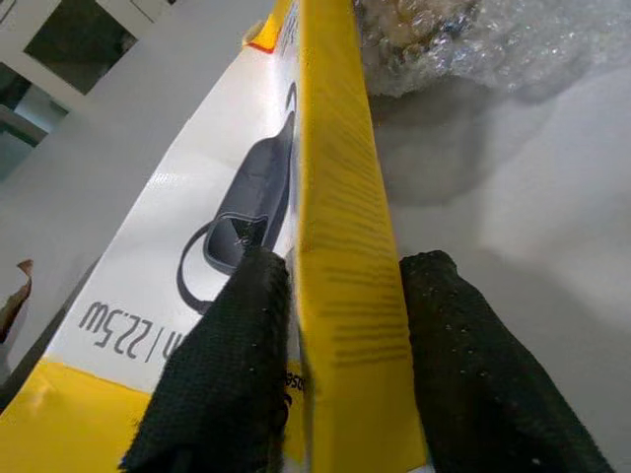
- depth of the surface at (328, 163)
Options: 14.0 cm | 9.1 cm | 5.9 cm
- 9.1 cm
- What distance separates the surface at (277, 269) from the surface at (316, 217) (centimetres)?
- 1.4 cm
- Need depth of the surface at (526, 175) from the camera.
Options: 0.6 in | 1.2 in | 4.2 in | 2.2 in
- 4.2 in
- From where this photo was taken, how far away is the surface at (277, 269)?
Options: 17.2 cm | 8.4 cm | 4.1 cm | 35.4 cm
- 8.4 cm
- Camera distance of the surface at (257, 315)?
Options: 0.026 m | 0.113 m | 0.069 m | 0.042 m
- 0.069 m
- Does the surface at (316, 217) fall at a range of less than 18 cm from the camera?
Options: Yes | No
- Yes
